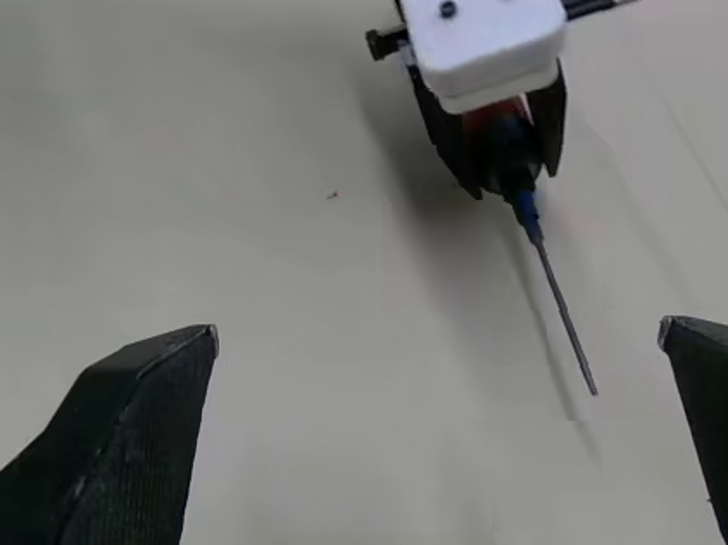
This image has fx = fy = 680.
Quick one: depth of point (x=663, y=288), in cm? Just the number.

32.6

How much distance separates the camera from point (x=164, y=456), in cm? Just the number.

7.9

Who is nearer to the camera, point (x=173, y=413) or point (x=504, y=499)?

point (x=173, y=413)

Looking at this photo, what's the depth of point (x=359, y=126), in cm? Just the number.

34.0

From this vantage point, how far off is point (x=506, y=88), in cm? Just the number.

21.8

